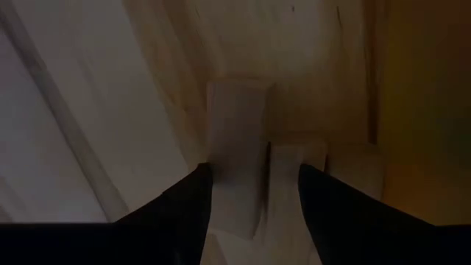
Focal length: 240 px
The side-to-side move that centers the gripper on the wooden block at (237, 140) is 1.0 cm to the left.
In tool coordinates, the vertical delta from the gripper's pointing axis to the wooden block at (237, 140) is 1.9 cm up.
